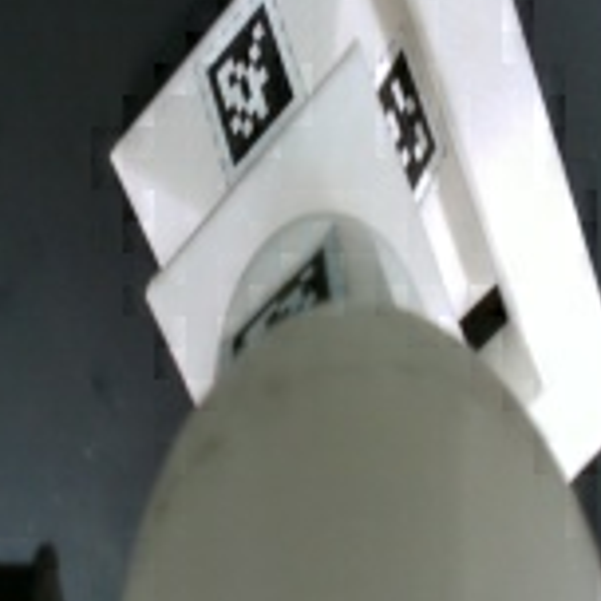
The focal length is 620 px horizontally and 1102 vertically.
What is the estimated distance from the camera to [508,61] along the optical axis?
16.8 centimetres

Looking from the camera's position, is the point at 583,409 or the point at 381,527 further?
the point at 583,409

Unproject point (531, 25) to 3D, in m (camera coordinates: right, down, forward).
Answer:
(0.071, -0.048, 0.193)

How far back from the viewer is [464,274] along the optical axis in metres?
0.202

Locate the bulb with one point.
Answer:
[353, 496]

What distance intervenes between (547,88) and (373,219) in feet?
0.282

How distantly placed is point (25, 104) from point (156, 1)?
4.4 centimetres

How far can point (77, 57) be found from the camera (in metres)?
0.189

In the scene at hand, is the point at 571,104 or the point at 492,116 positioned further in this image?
the point at 571,104

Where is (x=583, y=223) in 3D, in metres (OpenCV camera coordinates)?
(0.092, -0.014, 0.206)

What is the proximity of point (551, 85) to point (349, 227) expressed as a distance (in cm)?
9.6

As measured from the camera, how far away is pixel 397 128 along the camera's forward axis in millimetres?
190

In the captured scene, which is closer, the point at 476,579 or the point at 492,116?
the point at 476,579

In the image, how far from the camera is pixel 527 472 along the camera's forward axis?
72 mm

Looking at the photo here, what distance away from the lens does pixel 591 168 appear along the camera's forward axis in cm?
20.3

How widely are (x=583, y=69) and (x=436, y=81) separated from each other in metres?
0.056

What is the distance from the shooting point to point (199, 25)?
19.0 cm

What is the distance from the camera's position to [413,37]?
0.186 meters
